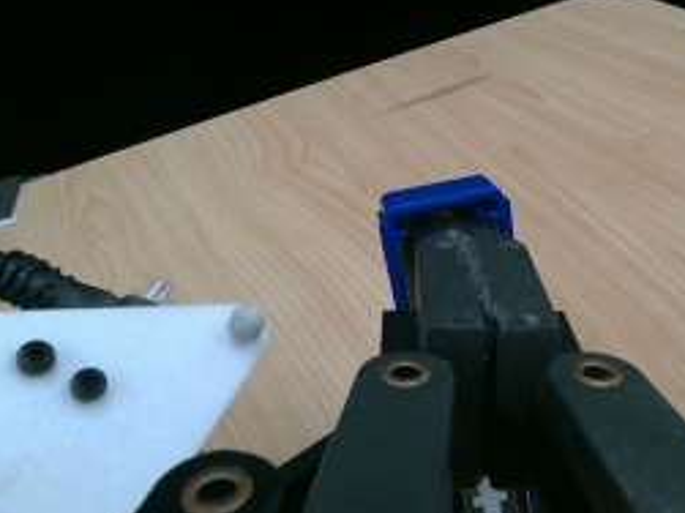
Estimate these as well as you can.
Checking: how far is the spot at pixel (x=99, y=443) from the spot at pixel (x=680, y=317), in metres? 0.231 metres.
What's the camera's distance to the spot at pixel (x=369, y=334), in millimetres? 257 millimetres.
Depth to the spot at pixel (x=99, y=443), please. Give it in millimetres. 77 millimetres.
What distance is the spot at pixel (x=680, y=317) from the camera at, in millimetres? 232 millimetres.
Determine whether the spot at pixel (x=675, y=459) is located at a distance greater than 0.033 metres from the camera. Yep.
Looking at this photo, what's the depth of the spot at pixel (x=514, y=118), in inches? 14.6 inches.
